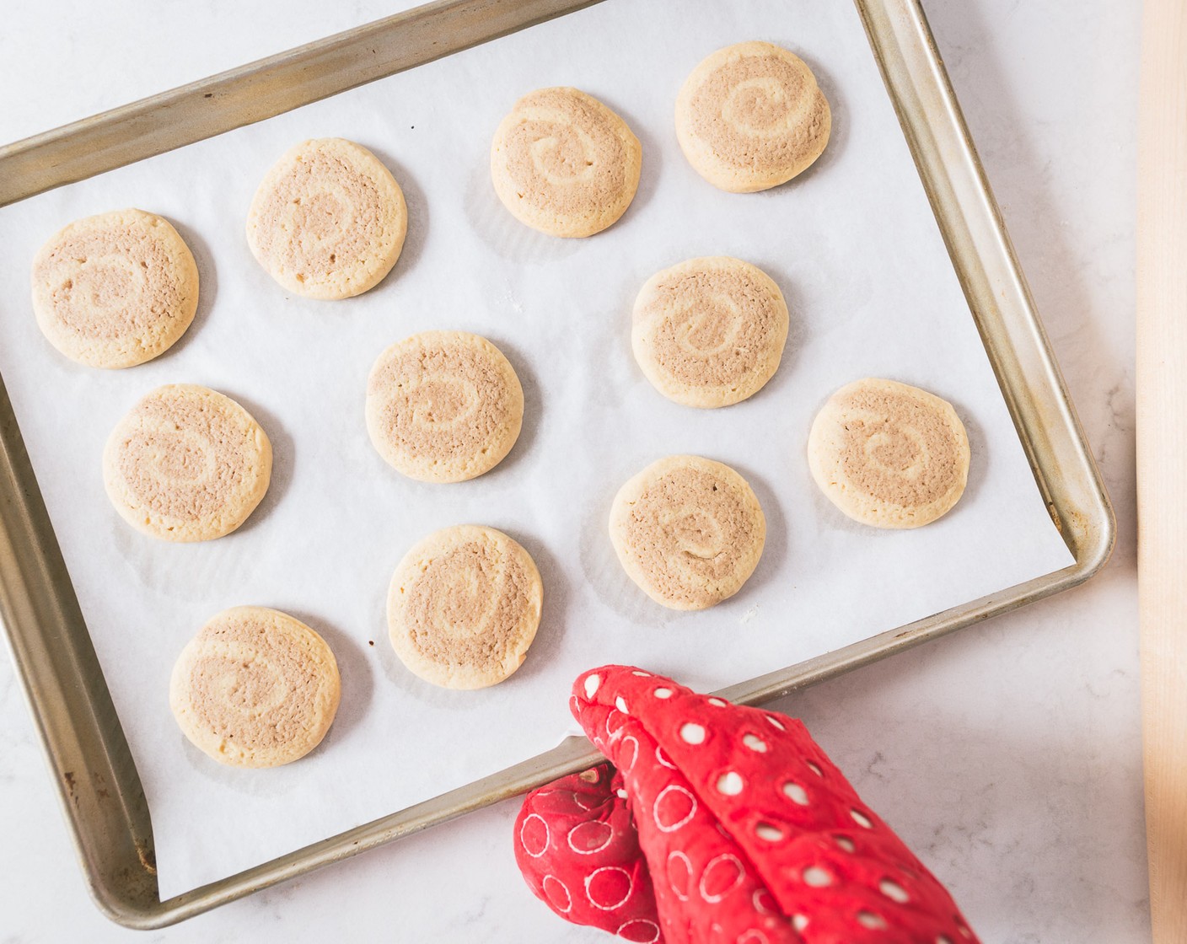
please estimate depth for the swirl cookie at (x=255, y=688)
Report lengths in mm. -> around 457mm
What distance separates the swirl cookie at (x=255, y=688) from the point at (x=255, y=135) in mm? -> around 239mm
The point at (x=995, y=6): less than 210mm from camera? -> no
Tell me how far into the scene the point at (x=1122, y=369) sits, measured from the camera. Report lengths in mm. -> around 500mm
